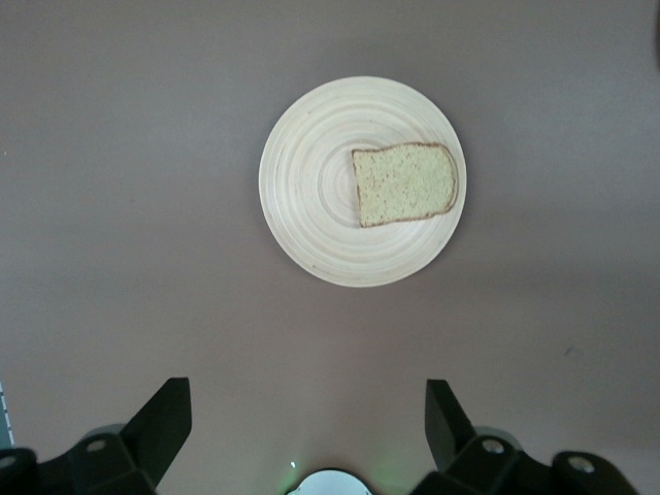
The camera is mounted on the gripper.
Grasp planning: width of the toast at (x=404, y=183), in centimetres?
Somewhere near 14.4 centimetres.

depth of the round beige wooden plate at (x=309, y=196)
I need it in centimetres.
62.3 centimetres from the camera.

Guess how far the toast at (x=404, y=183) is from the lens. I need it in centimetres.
Depth: 57.8 centimetres.

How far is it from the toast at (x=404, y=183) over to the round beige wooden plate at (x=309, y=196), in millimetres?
Looks like 147 millimetres.

